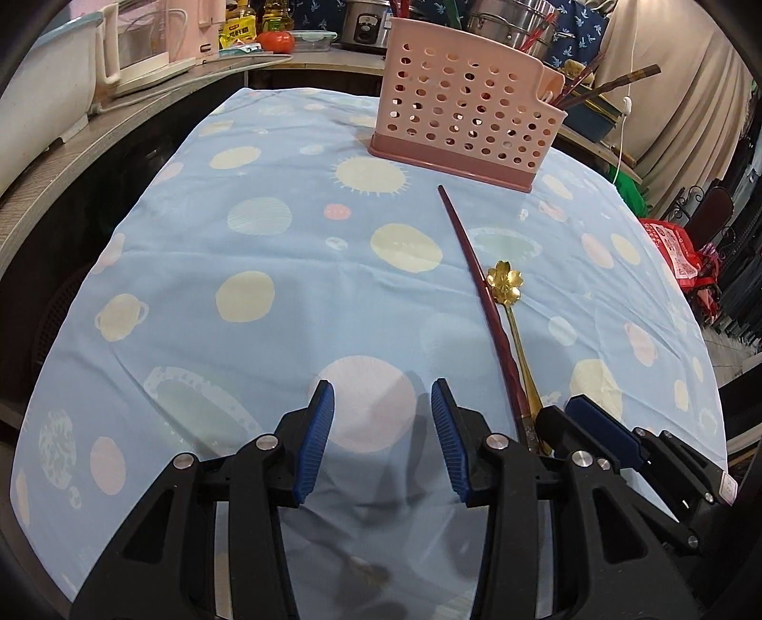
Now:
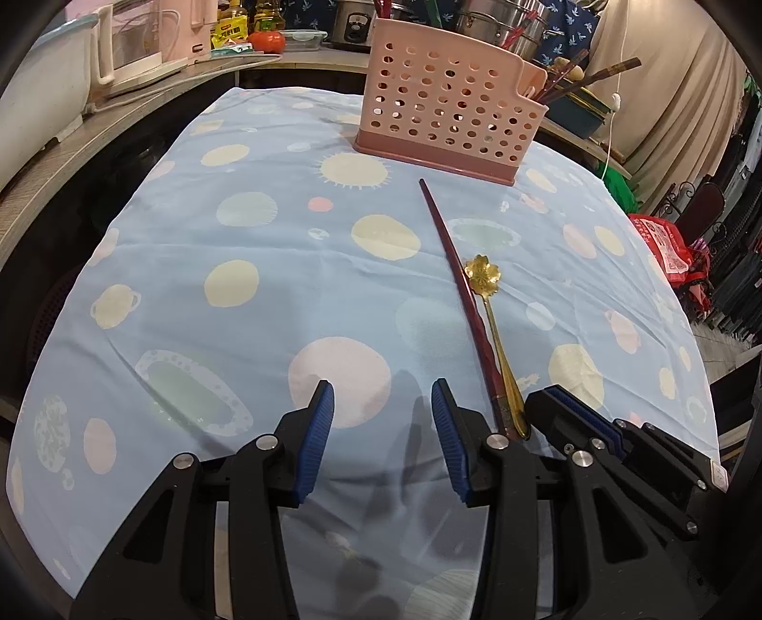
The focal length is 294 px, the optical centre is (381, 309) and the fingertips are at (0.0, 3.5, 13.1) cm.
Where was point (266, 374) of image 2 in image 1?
[285, 396]
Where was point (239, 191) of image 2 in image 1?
[251, 196]
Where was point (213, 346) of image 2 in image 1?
[226, 364]
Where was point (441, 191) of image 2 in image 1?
[461, 198]
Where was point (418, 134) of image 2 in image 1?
[436, 139]
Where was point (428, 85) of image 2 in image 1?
[446, 88]
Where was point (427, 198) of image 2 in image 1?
[447, 205]
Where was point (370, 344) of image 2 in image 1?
[395, 364]
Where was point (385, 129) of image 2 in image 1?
[401, 133]
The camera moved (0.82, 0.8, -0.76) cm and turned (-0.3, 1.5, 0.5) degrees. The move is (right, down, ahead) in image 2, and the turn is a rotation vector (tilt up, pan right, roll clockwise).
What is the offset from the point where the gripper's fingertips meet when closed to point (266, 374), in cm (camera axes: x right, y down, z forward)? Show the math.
Match in image 1: (285, 396)
Lens distortion: small
Without the rotation = (285, 396) rotated by (0.3, -1.5, -0.5) degrees = (277, 396)
Parallax in y = 396 − 374 = 22 px
Pixels from centre = 396 − 309 = 87 px
Depth = (focal length × move down − pixels from centre × move ahead) / parallax = (294 × 0.8 − 87 × (-0.76)) / 22 = (235.2 − (-66.12)) / 22 = 301.32 / 22 = 13.7 cm
Right of the camera ≈ -5.8 cm
Down from the camera ≈ 3.3 cm
From the fingertips = (right, down, depth) − fingertips = (-5.8, 3.3, 13.7) − (0.0, 3.5, 13.1) = (-5.8, -0.2, 0.6) cm
If I closed now, would that point be between the fingertips? no
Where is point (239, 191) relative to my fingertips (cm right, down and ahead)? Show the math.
Match in image 1: (251, 196)
Lens distortion: too large to triangulate
Depth by eye ≈ 20.5 cm
Right of the camera ≈ -11.5 cm
Down from the camera ≈ -9.6 cm
From the fingertips = (right, down, depth) − fingertips = (-11.5, -9.6, 20.5) − (0.0, 3.5, 13.1) = (-11.5, -13.1, 7.4) cm
If I closed now, would that point be between the fingertips? no
